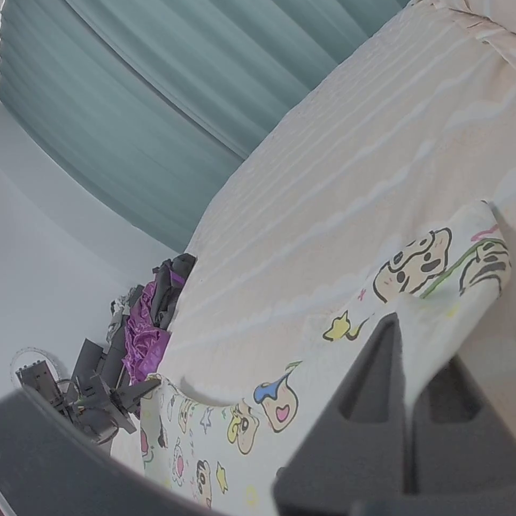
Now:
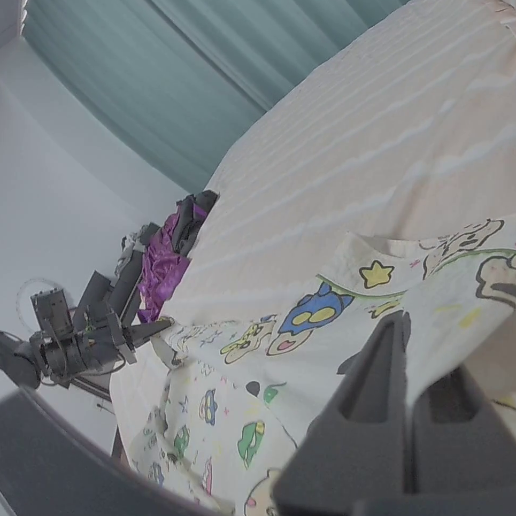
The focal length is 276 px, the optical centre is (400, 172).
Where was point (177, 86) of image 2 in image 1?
[151, 143]
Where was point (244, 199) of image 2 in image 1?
[218, 265]
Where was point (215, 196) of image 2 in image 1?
[192, 260]
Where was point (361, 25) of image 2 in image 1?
[331, 64]
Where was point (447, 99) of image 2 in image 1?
[424, 139]
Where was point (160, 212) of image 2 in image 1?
[144, 275]
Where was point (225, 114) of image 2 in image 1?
[203, 167]
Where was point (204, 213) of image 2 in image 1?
[182, 279]
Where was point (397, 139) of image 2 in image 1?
[368, 197]
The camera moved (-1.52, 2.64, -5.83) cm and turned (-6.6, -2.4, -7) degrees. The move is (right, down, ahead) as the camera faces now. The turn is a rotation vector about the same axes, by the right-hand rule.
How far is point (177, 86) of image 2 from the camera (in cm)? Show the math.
Same point in image 1: (151, 143)
Lens distortion: too large to triangulate
Depth by eye ≈ 149.9 cm
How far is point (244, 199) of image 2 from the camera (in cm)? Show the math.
Same point in image 1: (218, 265)
Lens distortion: too large to triangulate
Depth by eye ≈ 57.2 cm
